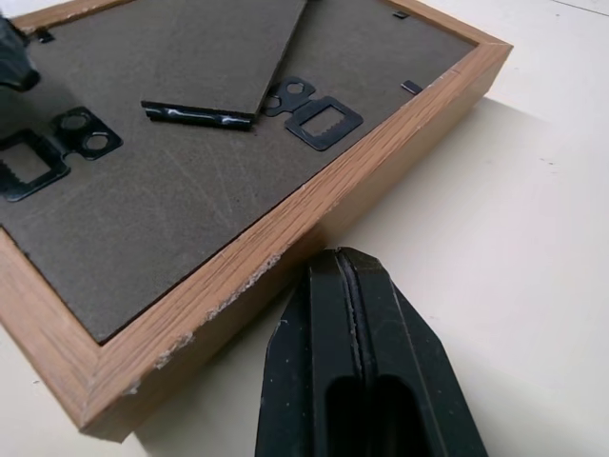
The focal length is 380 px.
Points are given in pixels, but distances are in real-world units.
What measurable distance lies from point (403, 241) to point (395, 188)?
0.076ft

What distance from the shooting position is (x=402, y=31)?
13.8 centimetres

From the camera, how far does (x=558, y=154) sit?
0.142 meters

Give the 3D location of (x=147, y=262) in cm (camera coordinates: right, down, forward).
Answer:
(-3.1, 0.7, 7.6)

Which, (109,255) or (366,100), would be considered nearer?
(109,255)

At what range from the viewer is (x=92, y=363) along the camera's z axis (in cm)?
6.3

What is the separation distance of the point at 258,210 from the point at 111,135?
0.047m

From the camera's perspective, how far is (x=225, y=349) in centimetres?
9.5

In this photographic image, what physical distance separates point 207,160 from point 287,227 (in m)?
0.030

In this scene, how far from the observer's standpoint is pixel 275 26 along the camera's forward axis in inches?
5.01

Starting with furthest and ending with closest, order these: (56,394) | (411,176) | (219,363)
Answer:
(411,176)
(219,363)
(56,394)

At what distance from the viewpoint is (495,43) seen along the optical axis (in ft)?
0.444

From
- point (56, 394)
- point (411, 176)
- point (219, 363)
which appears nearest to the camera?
point (56, 394)

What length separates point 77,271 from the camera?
73 mm

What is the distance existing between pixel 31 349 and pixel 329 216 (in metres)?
0.064

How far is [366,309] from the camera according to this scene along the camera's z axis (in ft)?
0.219

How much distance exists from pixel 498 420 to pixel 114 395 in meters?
0.083

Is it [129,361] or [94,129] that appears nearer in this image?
[129,361]

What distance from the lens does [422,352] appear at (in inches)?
2.43

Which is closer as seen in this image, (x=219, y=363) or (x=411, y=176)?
(x=219, y=363)

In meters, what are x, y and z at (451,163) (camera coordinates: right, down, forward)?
(0.057, -0.024, 0.140)

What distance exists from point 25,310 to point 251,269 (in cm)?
4.2

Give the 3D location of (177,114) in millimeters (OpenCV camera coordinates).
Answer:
(-34, -31, 103)
